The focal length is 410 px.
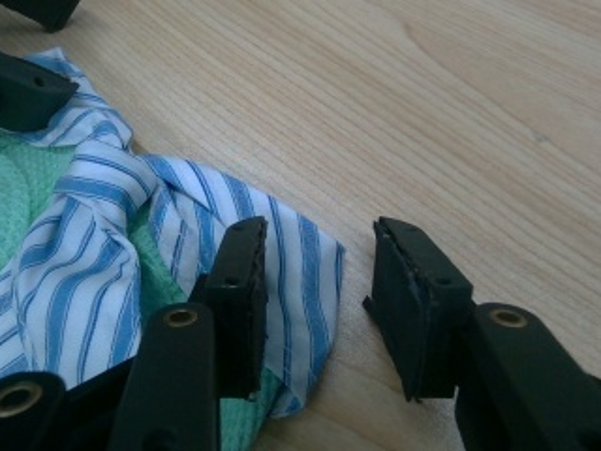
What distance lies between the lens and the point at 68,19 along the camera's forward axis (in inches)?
5.96

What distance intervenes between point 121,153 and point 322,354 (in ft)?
0.24

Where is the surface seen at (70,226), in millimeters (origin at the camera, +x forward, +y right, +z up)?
(103, -59, 0)

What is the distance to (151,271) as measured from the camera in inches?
3.93

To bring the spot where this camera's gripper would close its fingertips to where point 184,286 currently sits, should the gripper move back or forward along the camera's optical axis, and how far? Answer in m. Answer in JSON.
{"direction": "back", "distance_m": 0.021}

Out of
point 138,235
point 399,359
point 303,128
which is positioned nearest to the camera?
point 399,359

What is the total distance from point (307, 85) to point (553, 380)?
4.24 inches

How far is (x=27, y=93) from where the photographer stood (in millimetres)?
114

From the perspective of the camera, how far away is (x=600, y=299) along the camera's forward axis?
10.7 centimetres

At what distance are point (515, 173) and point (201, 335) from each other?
10.2cm

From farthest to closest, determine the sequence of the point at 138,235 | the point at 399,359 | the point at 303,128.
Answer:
the point at 303,128, the point at 138,235, the point at 399,359

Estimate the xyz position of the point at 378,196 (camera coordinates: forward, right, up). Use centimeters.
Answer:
(12.0, 2.3, 0.9)

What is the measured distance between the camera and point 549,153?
121 mm

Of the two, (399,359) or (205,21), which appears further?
(205,21)

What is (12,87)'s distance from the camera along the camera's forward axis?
112mm

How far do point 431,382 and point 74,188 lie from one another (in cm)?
9.2

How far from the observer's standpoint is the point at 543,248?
0.369 feet

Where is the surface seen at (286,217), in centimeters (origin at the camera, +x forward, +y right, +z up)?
(10.3, -0.4, 0.2)

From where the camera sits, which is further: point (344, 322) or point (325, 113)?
point (325, 113)

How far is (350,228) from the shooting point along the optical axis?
118 mm

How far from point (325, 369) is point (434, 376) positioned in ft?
0.12

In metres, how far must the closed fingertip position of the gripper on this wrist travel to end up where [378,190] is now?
0.03

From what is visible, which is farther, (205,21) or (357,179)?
(205,21)

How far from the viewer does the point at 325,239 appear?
0.353 feet

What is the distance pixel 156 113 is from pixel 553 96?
0.13 meters

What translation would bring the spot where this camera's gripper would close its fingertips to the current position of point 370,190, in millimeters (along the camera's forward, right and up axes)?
(8, 16, 17)

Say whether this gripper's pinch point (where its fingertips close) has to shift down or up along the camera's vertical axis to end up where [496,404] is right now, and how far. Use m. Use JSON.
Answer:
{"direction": "down", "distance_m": 0.019}
